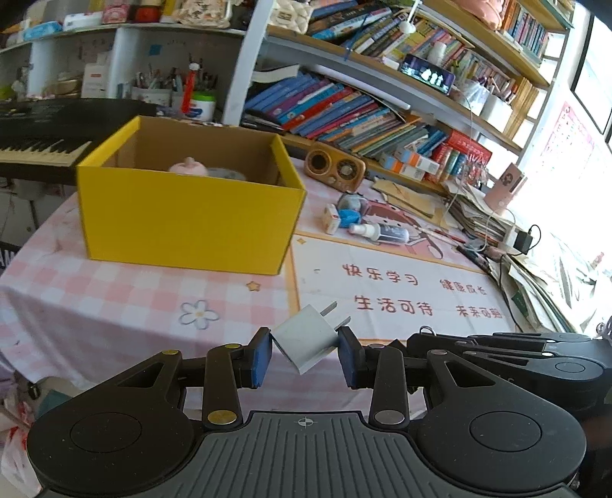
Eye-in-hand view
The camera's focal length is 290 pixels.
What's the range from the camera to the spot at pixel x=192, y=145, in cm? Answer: 40.2 centimetres
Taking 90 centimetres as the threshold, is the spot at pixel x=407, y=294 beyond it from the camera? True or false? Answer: false
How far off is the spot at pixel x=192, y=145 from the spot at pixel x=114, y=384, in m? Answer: 0.424 metres
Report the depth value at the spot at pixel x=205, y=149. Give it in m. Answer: 0.413 metres
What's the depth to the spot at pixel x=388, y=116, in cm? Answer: 75.3 centimetres
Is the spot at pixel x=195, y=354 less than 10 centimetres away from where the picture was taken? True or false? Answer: false
